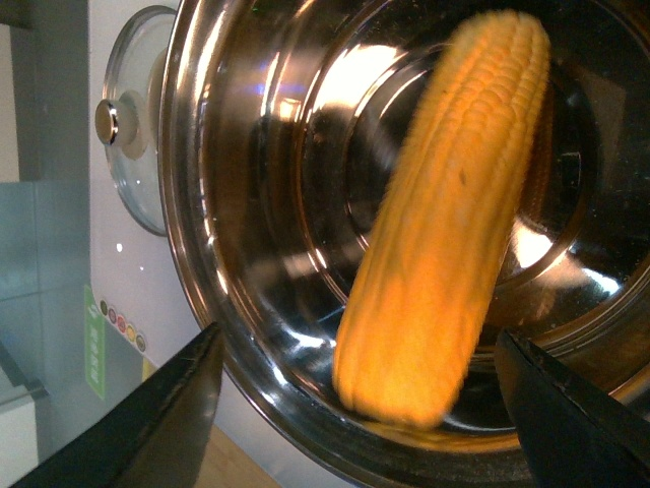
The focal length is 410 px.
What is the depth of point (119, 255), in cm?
58.0
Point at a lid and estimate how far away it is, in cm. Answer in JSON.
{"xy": [133, 121], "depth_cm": 40.9}
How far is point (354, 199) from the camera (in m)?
0.250
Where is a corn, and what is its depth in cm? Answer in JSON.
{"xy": [447, 223], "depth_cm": 14.3}
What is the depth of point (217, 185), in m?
0.216
